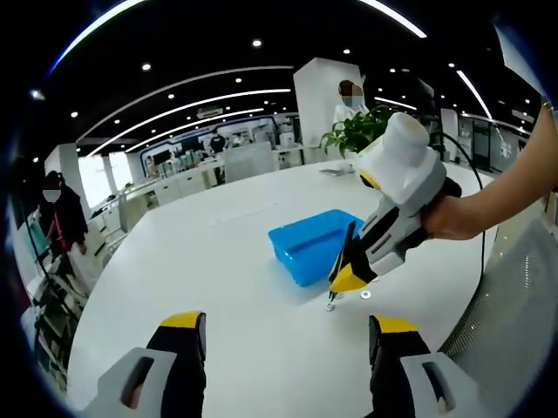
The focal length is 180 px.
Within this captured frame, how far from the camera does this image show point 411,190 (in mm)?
125

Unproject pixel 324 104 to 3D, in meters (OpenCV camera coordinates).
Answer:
(0.518, -1.769, 2.242)

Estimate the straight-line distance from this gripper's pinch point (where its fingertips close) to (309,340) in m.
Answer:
0.123

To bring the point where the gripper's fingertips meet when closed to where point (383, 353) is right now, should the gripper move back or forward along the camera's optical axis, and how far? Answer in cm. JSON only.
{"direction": "back", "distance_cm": 5.3}

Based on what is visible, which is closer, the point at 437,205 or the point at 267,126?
the point at 437,205

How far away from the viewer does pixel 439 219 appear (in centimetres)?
13.0

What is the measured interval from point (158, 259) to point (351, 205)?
1.931 ft

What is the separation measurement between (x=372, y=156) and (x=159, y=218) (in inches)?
35.66

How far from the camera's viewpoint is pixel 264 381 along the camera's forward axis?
0.501 ft

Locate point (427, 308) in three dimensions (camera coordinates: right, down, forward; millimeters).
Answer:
(202, 123, 192)

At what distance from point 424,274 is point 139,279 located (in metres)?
0.624

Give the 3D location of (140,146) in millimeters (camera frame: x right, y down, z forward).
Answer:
(-4450, -2344, 3800)

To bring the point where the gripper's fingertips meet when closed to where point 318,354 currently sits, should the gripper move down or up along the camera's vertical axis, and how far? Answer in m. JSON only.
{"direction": "down", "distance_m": 0.097}

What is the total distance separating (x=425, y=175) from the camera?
117 millimetres

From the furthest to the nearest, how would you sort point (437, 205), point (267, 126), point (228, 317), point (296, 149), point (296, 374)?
point (267, 126) > point (296, 149) > point (228, 317) > point (296, 374) > point (437, 205)

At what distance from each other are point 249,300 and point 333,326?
5.42 inches

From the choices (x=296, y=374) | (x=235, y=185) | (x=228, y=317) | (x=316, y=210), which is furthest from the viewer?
(x=235, y=185)

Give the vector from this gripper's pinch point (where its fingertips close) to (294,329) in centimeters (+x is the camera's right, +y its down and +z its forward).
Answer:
(0.3, 8.1, 10.2)

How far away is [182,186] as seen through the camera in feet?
7.125

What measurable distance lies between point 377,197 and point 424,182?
0.490 m

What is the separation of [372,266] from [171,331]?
6.85 inches

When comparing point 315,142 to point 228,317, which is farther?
point 315,142

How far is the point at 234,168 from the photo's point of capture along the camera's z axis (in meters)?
1.594

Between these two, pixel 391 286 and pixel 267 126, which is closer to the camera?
pixel 391 286

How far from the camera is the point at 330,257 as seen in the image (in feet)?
0.914

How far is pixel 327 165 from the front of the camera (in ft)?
3.631

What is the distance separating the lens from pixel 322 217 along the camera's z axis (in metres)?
0.390
